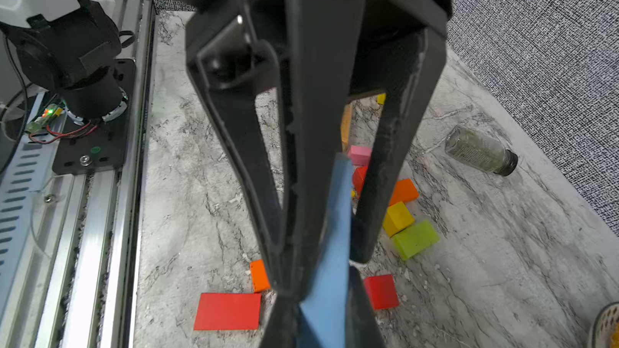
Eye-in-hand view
Can you estimate how wide the bottle actually is? 57 millimetres
Depth reading at the bottle? 443 millimetres
